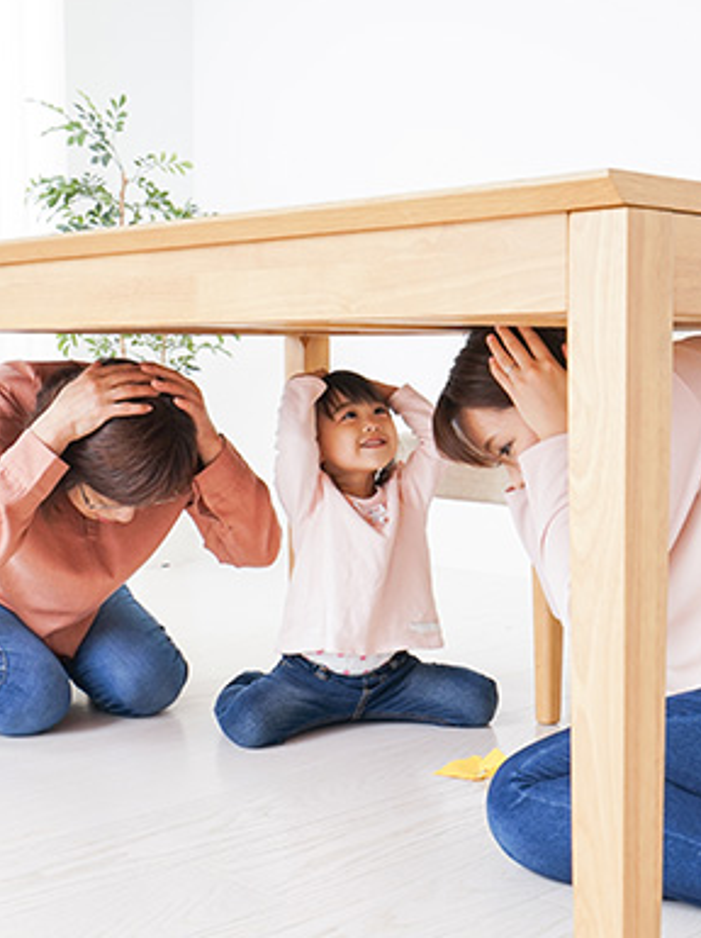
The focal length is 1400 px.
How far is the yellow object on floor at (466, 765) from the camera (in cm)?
157.2
